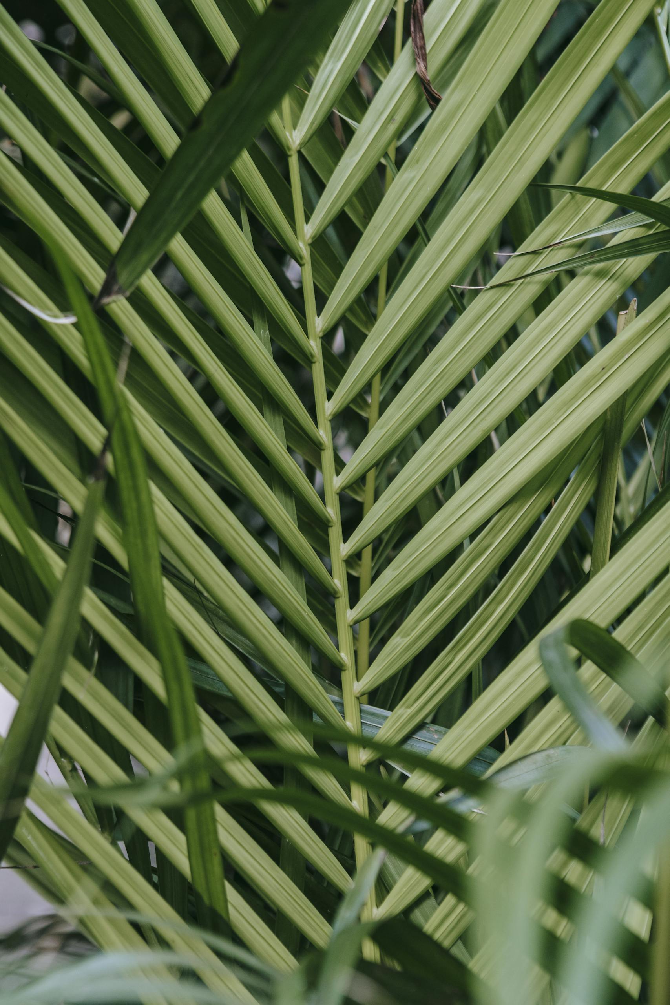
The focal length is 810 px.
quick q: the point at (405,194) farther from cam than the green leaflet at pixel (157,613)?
yep
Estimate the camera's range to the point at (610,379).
around 50.2 cm
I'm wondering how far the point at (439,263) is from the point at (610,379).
around 13.3 cm
